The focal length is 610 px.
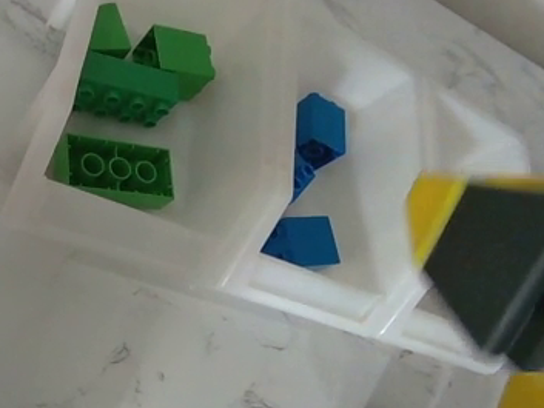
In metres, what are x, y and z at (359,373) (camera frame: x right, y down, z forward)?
(0.058, 0.114, 0.415)

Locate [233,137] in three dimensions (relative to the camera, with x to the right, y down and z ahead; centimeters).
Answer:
(-2.3, -3.8, 34.7)

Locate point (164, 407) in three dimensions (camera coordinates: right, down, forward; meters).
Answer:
(-0.058, 0.109, 0.317)

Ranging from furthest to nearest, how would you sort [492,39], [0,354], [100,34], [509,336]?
[492,39] > [100,34] > [0,354] > [509,336]

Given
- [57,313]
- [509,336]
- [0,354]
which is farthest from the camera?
[57,313]

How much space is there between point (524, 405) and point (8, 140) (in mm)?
290

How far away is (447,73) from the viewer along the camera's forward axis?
0.634m

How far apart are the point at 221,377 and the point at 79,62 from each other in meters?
0.192

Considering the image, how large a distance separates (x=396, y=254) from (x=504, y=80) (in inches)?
15.79

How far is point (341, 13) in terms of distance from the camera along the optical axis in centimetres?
55.5

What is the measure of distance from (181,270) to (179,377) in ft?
0.206

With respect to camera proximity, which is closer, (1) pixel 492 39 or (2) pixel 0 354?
(2) pixel 0 354

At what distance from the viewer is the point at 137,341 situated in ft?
1.052

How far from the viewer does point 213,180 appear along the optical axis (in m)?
0.348

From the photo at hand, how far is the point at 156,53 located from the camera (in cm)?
36.3

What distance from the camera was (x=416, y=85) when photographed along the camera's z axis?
43.1 cm

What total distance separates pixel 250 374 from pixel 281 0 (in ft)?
0.745

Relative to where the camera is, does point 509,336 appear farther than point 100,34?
No

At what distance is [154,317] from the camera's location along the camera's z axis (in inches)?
13.07

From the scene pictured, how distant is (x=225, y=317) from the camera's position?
36.2 centimetres

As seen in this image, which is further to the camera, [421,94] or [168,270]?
[421,94]

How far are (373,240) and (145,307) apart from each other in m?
0.159

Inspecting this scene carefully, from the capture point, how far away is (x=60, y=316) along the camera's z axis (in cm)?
29.8
